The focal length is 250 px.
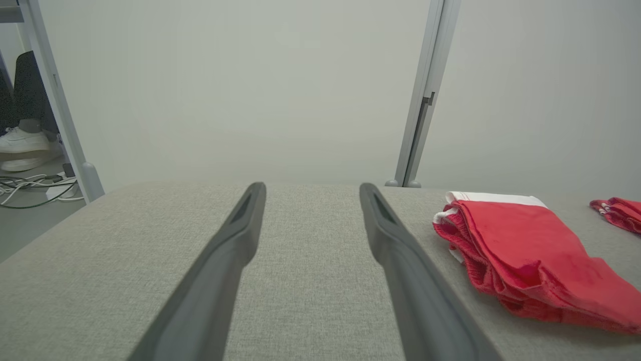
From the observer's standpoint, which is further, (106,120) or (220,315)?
(106,120)

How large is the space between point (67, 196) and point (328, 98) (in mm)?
1257

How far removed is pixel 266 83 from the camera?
0.655 metres

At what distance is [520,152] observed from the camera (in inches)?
27.93

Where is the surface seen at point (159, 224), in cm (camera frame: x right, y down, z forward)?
(-21.6, 7.0, 32.7)

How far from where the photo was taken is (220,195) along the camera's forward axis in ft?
1.341

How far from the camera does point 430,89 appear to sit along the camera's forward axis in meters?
0.648

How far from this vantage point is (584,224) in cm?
35.7

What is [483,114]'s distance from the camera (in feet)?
2.187

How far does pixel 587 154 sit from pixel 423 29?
2.081 feet

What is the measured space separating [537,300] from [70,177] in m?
1.704

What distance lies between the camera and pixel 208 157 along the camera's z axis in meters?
0.758

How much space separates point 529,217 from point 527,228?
0.021m

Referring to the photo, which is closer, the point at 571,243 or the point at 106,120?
the point at 571,243

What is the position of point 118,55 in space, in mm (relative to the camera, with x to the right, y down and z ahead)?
(-535, -312, 635)

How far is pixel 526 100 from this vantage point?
2.113 feet

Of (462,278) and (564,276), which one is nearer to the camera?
(564,276)
